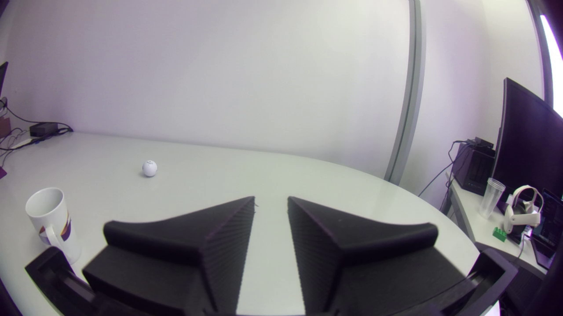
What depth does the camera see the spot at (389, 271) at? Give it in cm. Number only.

4.5

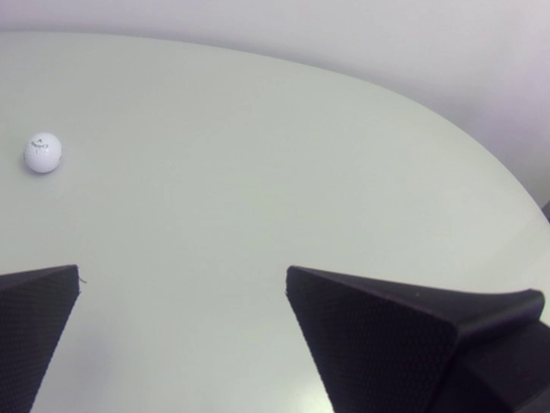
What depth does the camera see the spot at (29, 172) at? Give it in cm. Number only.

30.3

